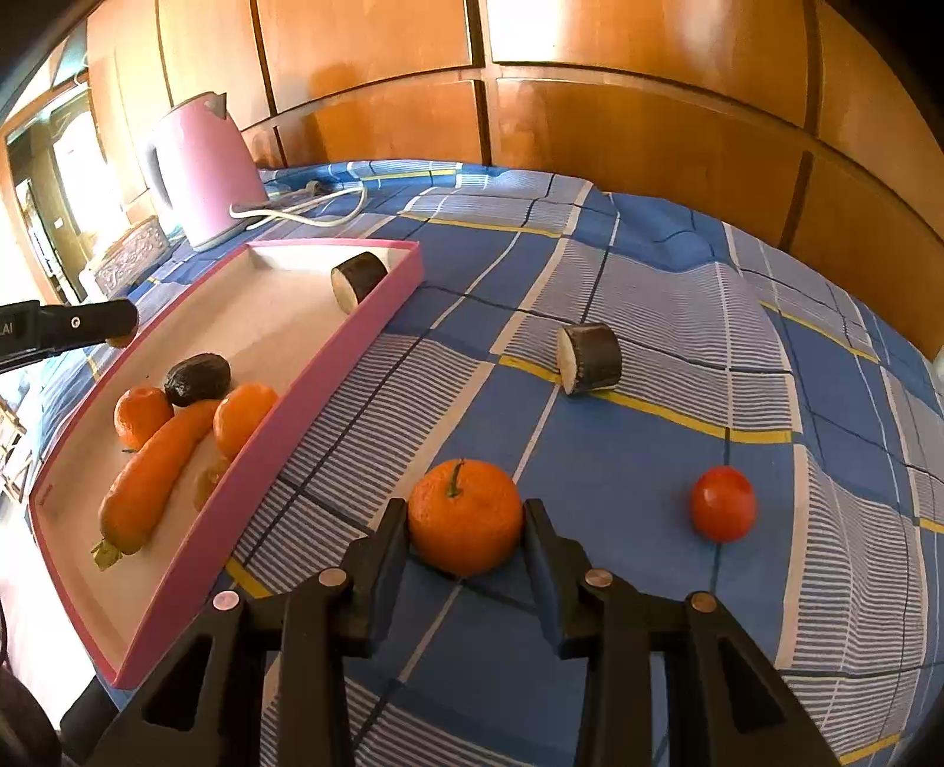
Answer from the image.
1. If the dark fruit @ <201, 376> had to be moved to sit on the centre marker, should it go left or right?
Right.
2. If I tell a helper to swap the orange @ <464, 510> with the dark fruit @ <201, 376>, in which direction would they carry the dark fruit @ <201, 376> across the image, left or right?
Right.
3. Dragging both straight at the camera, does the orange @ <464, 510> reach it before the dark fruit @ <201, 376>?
Yes.
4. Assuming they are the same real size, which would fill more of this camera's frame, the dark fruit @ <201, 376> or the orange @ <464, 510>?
The orange.
